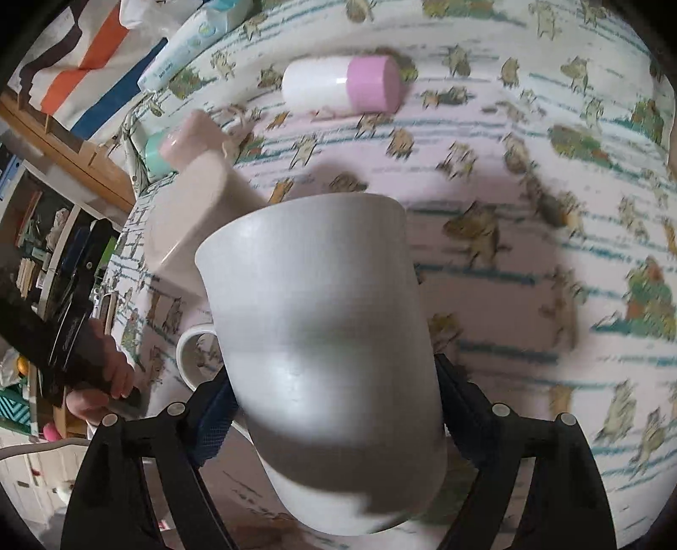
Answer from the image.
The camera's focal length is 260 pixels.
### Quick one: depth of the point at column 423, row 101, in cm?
21.7 centimetres

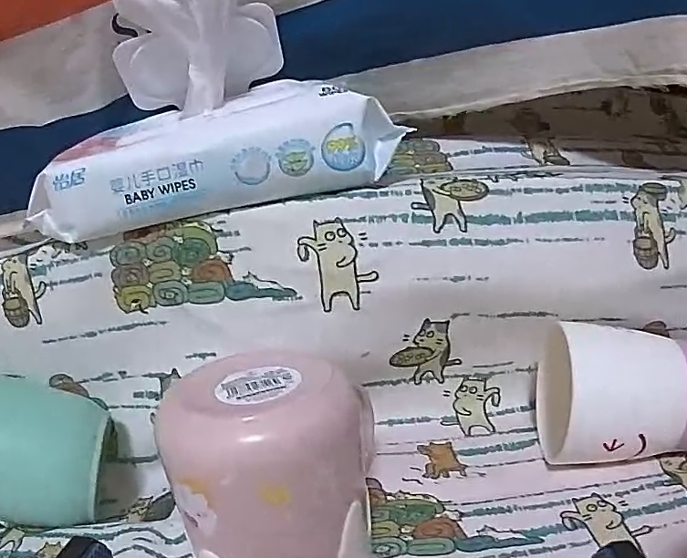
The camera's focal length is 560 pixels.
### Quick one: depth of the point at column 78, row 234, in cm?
30.1 centimetres

